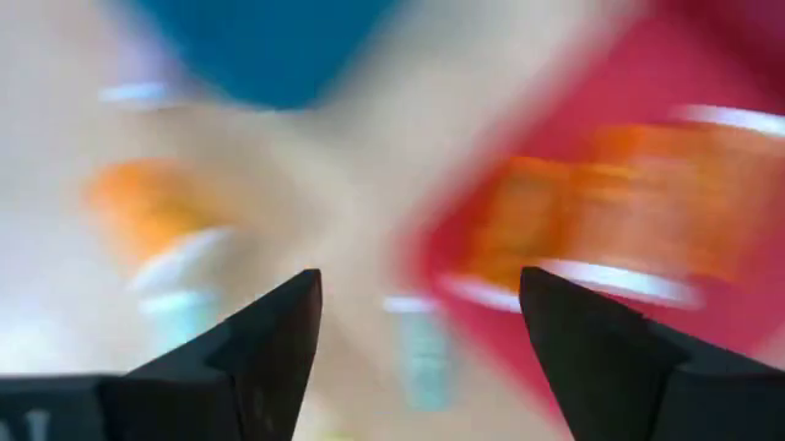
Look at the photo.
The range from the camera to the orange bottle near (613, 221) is 0.206 m.
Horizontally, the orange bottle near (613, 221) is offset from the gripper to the right.
